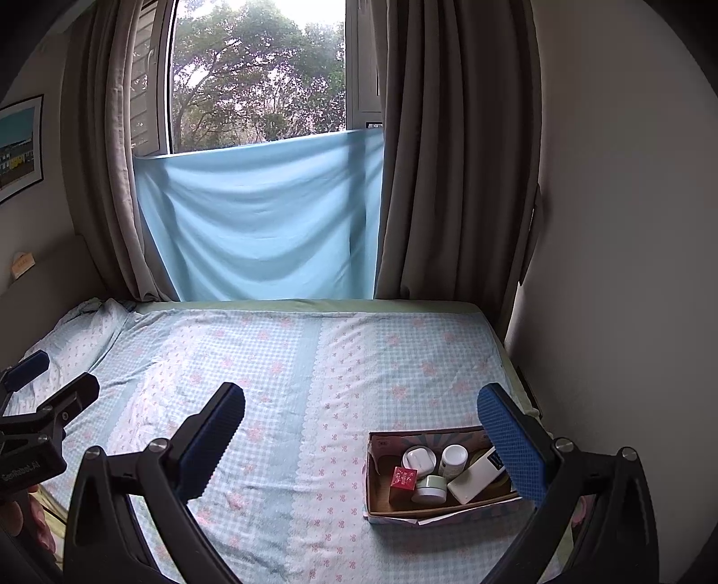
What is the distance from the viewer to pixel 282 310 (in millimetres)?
977

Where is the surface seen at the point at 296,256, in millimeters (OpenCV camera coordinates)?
(-283, -225, 1195)

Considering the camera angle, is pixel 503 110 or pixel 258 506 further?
pixel 503 110

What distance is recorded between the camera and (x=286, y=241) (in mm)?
1156

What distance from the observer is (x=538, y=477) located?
2.34 inches

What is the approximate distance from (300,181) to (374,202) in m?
0.313

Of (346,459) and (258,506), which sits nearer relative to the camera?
(258,506)

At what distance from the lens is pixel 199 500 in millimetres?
418

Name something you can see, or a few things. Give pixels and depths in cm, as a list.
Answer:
- white round case [420,458]: 46.8 cm
- white-capped jar [454,459]: 42.7 cm
- pastel pink-and-blue patterned box [404,517]: 35.8 cm
- pale green-lidded pot [432,488]: 41.6 cm
- red carton [403,481]: 40.3 cm
- sky-blue cloth [265,220]: 110.4 cm

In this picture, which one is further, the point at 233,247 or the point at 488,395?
the point at 233,247

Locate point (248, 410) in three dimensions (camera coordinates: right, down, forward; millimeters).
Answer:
(-290, 270, 643)

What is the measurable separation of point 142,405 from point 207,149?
3.464 feet

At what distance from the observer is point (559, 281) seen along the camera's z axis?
0.703m

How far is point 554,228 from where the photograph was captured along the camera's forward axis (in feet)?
2.314

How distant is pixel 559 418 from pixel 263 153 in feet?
4.740

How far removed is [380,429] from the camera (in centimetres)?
60.0

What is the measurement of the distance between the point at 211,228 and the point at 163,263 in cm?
37.6

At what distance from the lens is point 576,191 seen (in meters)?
0.559
